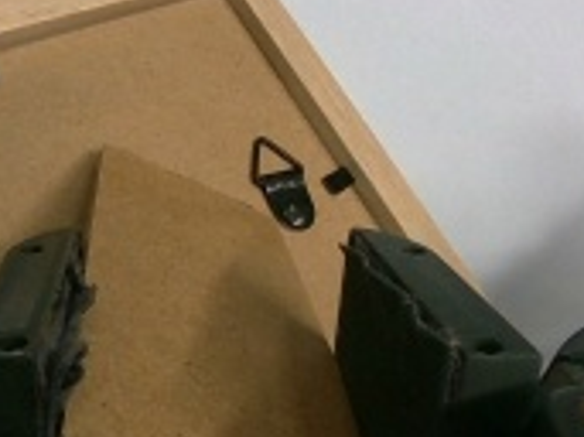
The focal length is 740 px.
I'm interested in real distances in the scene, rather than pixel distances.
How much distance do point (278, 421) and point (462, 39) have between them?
19.0 cm

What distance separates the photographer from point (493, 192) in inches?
8.70

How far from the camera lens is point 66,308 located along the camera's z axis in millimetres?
76

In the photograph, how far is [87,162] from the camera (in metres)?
0.13

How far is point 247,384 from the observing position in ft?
0.27

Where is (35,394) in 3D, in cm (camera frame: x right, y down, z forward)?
(-2.2, 1.5, 5.9)

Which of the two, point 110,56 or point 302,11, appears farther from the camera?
point 302,11

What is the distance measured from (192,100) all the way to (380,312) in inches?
3.04

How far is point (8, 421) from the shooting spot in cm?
5.9

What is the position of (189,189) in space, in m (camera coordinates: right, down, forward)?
(-0.017, -0.005, 0.119)

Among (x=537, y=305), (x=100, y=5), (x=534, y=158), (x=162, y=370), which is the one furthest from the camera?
(x=534, y=158)

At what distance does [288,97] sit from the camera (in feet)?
0.52

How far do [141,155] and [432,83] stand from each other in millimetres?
119

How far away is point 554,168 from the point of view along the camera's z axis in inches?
9.48

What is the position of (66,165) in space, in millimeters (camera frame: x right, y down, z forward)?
(-39, -9, 123)

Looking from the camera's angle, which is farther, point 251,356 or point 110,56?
point 110,56

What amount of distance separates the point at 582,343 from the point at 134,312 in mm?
81

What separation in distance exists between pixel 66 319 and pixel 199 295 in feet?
0.07

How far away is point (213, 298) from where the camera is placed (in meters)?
0.09

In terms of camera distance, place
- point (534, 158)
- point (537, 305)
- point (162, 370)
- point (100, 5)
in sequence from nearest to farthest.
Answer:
point (162, 370) < point (100, 5) < point (537, 305) < point (534, 158)

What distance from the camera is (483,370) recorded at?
6.5 cm
